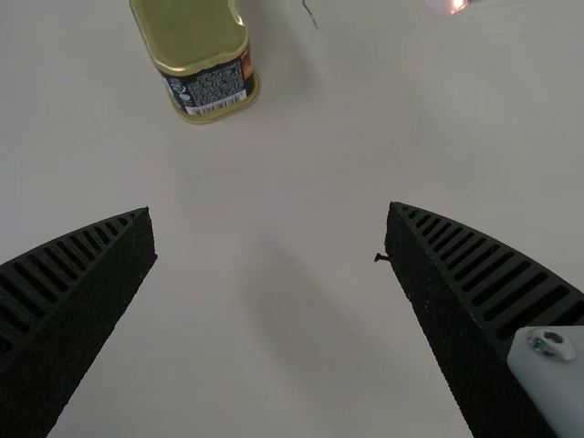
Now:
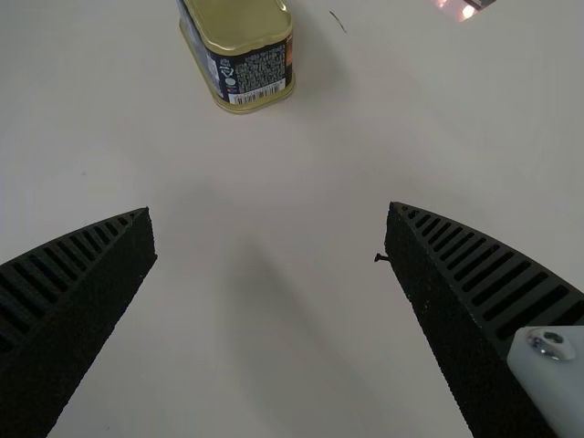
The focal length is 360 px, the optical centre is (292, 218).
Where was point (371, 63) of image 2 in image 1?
[342, 66]
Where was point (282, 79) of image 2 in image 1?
[242, 91]
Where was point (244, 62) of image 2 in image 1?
[195, 81]
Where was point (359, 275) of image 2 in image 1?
[309, 297]
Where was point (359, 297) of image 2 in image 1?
[309, 318]
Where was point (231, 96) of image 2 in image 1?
[188, 108]
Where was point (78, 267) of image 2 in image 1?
on the gripper
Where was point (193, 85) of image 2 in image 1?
[154, 90]
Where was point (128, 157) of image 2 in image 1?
[88, 169]
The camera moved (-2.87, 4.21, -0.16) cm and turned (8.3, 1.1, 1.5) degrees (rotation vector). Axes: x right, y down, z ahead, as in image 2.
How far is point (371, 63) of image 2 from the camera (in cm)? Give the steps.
Same point in image 1: (342, 66)
Lens distortion: small
With the camera's turn undone = (342, 66) rotated by (-8.3, -1.1, -1.5) degrees = (330, 123)
Parallax in y = 123 - 63 = 60 px
Pixels from centre = 123 - 218 = -95 px
Depth = (focal length * move down - pixels from centre * move ahead) / parallax = (360 * 4.21 - (-95) * (-0.16)) / 60 = (1515.6 - 15.2) / 60 = 1500.4 / 60 = 25.0 cm
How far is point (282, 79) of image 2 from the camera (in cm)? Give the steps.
Same point in image 1: (242, 91)
Lens distortion: small
With the camera's turn undone = (242, 91) rotated by (-8.3, -1.1, -1.5) degrees = (234, 148)
Parallax in y = 148 - 79 = 69 px
Pixels from centre = 148 - 218 = -70 px
Depth = (focal length * move down - pixels from centre * move ahead) / parallax = (360 * 4.21 - (-70) * (-0.16)) / 69 = (1515.6 - 11.2) / 69 = 1504.4 / 69 = 21.8 cm
